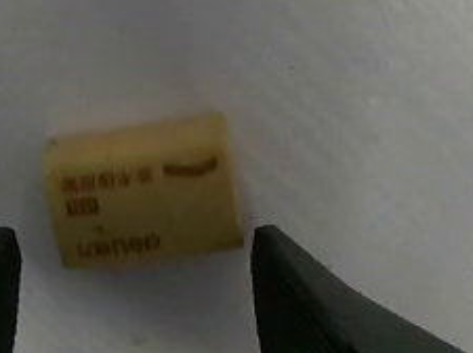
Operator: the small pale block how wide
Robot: 3.2 centimeters
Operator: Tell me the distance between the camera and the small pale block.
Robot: 13.8 centimeters
